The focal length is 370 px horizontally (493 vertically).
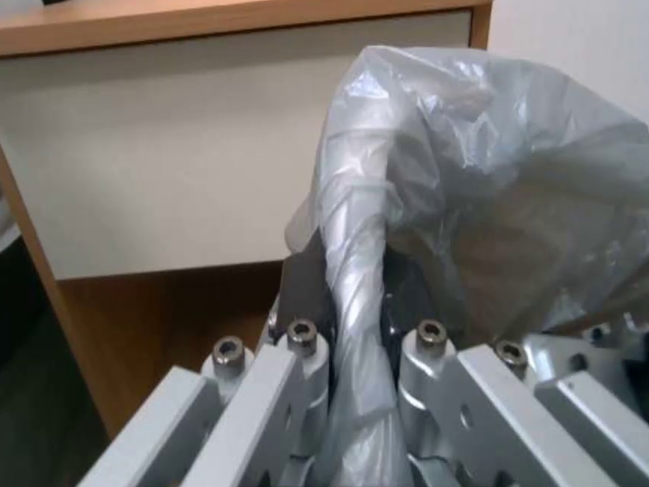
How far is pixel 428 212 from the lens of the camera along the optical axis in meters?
0.14

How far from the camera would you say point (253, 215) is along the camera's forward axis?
0.29 m

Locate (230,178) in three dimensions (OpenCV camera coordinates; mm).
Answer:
(-73, -38, 281)

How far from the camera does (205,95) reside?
0.26 metres

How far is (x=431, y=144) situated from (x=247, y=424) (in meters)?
0.10

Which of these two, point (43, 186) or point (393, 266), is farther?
point (43, 186)

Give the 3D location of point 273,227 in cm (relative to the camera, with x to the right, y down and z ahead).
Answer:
(-4.2, -1.0, 29.9)

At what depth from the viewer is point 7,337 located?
37.7 cm

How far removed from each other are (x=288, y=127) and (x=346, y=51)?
0.186ft

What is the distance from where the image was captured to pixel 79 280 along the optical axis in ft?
1.19

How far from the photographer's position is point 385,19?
0.24 m

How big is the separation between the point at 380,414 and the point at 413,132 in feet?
0.23

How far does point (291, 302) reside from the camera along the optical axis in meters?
0.11

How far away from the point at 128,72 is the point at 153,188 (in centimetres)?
6.6

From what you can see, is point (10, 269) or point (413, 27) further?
point (10, 269)

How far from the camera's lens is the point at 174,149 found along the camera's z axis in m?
0.27

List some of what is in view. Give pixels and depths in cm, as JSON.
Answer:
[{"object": "bag", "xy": [481, 164], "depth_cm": 13.2}]
